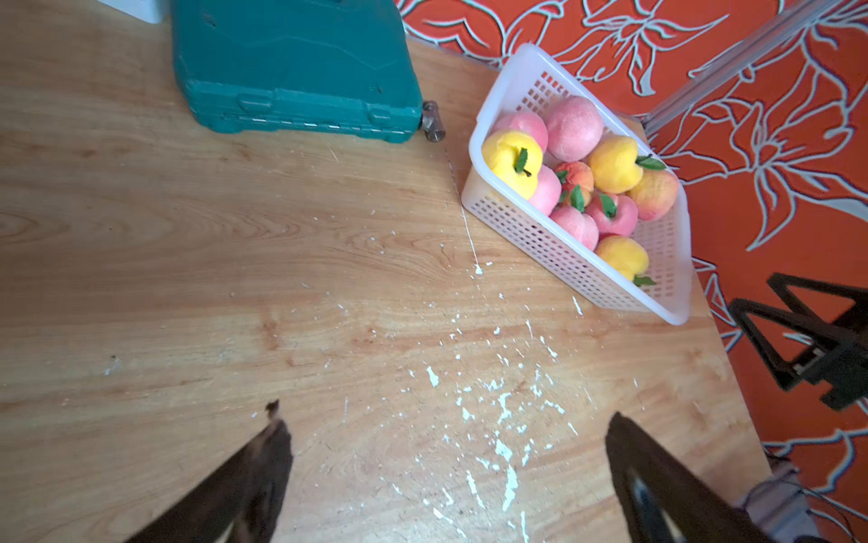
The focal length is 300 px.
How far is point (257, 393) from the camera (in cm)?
25.8
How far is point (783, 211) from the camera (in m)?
0.586
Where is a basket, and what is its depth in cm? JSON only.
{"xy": [535, 82], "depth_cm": 43.2}
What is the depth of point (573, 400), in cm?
39.6
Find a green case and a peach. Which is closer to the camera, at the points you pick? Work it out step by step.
Green case: pixel (299, 64), depth ~ 31.1 cm
Peach: pixel (655, 193), depth ~ 44.5 cm
Compare the depths: 31.1 < 44.5
Closer to the camera: green case
